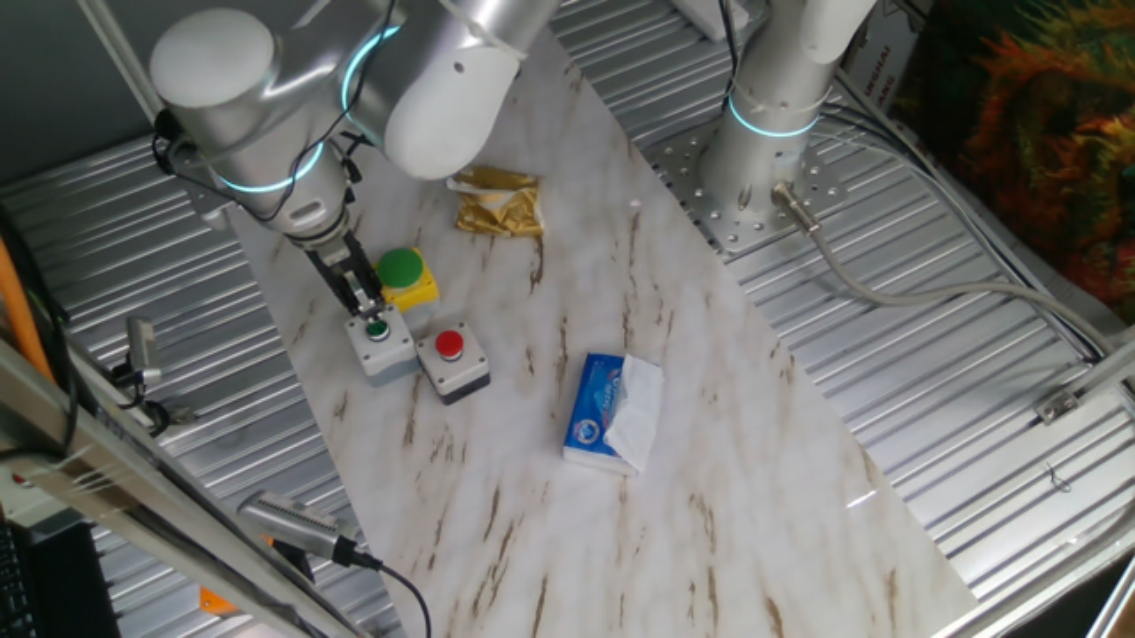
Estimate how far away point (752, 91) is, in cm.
104.8
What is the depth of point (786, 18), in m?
0.94
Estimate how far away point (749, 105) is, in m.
1.07
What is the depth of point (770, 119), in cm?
106.8
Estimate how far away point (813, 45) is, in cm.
94.8
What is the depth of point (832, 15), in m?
0.90
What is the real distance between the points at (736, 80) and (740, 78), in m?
0.01
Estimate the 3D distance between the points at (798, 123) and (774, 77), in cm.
9.2
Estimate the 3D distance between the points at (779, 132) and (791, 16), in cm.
18.6
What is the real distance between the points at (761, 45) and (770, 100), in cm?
7.3
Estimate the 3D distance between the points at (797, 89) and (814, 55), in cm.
5.7
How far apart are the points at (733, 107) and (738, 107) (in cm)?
1.4
